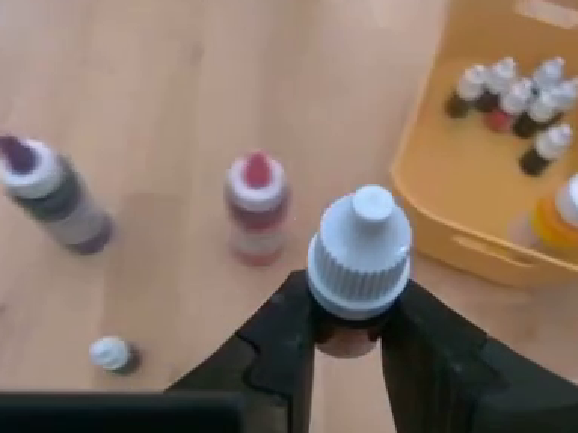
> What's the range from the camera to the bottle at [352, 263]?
7.5 cm
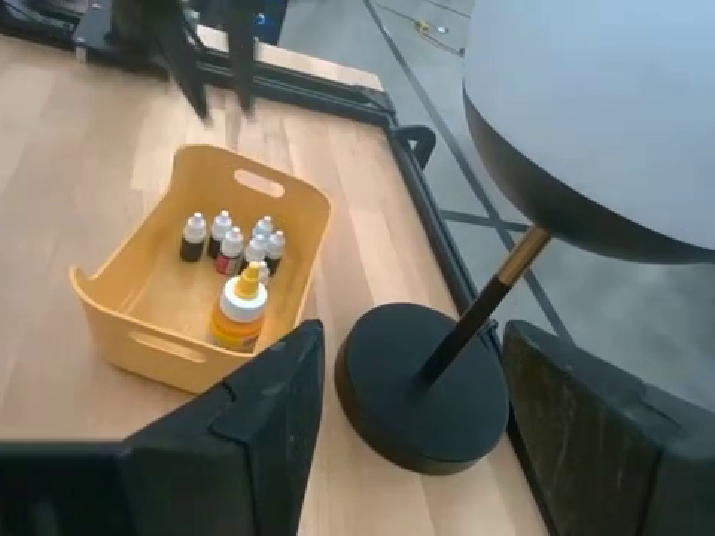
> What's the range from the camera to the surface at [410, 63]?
363.6 cm
